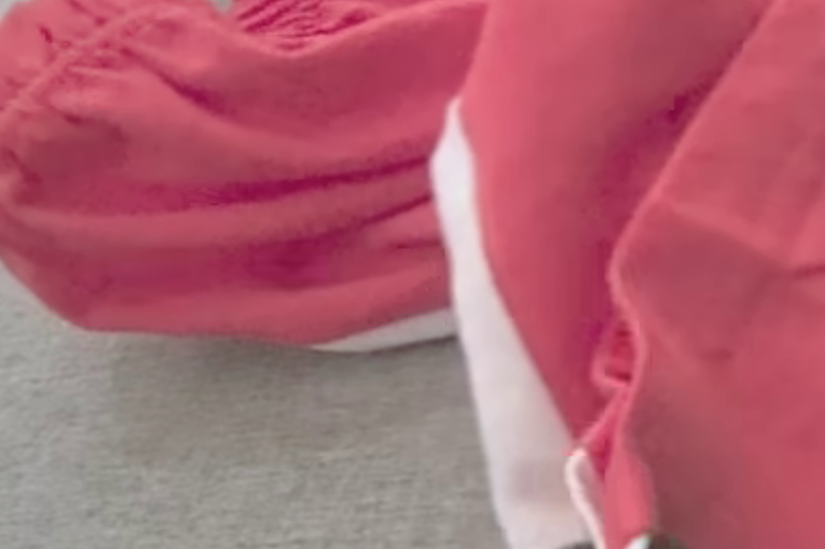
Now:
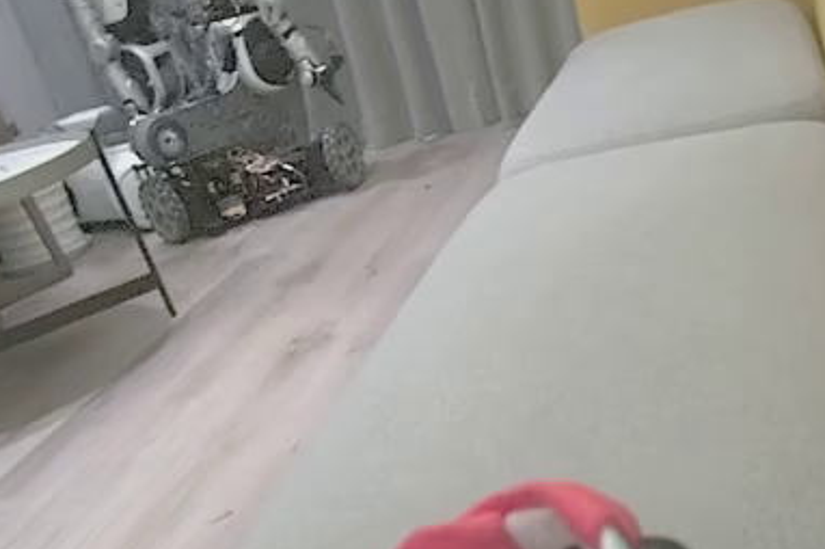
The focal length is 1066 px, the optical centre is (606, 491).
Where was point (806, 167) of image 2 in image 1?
out of view
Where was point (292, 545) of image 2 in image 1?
out of view
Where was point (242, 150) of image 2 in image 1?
out of view
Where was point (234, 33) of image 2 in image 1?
out of view
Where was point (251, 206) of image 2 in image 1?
out of view
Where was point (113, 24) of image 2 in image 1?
out of view
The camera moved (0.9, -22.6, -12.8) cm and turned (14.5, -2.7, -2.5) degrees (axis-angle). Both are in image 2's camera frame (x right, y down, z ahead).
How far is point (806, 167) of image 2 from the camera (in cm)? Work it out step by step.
In image 1: out of view, so can't triangulate
Depth: about 129.2 cm
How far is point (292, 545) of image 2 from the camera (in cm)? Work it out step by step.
In image 1: out of view, so can't triangulate
Depth: about 78.8 cm
